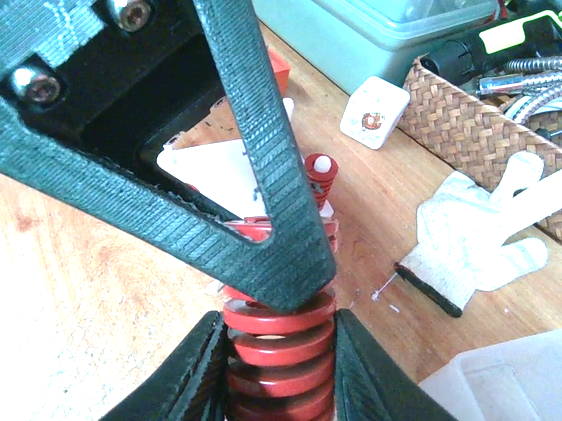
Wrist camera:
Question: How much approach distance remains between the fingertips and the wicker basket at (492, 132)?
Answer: Around 28.9 cm

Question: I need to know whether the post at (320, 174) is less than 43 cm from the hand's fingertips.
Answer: Yes

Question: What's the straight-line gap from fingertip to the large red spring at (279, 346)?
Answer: Around 1.9 cm

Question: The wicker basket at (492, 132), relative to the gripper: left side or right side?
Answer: Right

